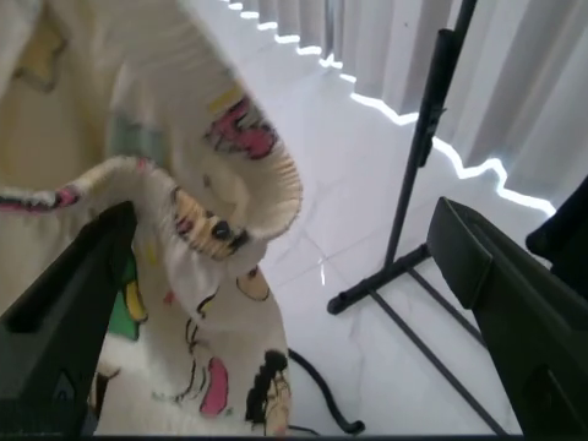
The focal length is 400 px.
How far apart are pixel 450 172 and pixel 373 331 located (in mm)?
685

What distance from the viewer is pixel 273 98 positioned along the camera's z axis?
71.54 inches

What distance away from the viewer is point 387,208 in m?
1.403

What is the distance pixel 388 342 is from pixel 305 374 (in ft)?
0.813

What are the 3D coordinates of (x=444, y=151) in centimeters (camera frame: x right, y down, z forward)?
(55.9, -25.9, 153.9)

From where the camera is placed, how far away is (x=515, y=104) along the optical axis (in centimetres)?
127.9

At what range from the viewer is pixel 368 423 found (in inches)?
39.01

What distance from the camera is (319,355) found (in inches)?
43.14

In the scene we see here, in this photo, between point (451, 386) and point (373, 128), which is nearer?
point (451, 386)

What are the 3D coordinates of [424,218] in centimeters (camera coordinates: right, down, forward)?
(43.3, -0.5, 137.0)

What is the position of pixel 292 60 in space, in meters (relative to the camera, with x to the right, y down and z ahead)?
(-0.013, -0.801, 1.983)

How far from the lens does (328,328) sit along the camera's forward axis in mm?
1143

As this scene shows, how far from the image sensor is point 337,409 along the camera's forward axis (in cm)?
100.0

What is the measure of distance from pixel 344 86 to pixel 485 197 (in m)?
0.796

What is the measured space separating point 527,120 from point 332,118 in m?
0.704

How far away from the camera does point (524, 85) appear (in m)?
1.218

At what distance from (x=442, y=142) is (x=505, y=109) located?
0.279 m

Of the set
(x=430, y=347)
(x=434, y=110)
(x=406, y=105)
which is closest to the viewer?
(x=434, y=110)

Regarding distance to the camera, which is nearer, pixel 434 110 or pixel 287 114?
pixel 434 110

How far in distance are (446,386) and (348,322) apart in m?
0.289

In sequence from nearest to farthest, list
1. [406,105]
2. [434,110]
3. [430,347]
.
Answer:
1. [434,110]
2. [430,347]
3. [406,105]

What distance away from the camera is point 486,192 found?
1407 millimetres

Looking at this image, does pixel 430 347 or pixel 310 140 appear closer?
pixel 430 347
